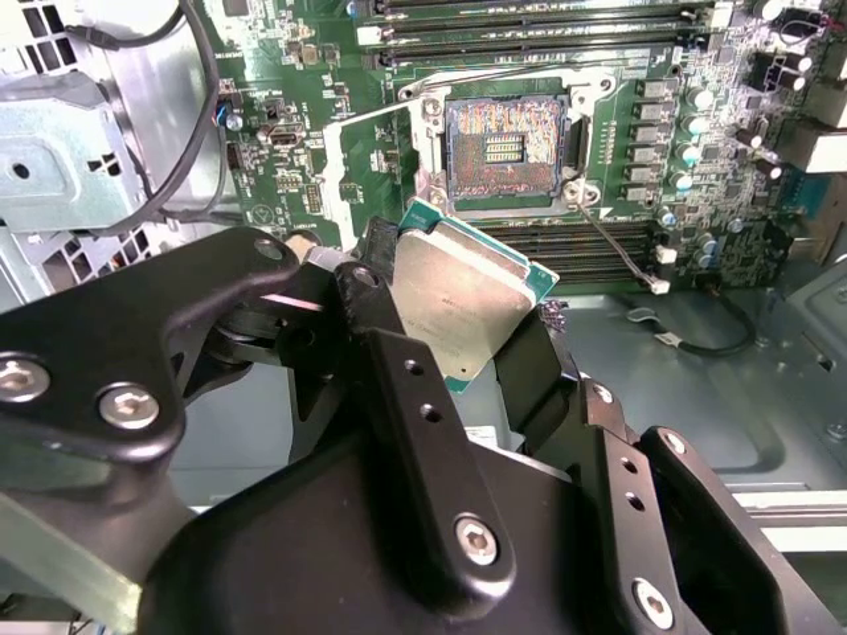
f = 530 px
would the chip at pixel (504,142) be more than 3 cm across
yes

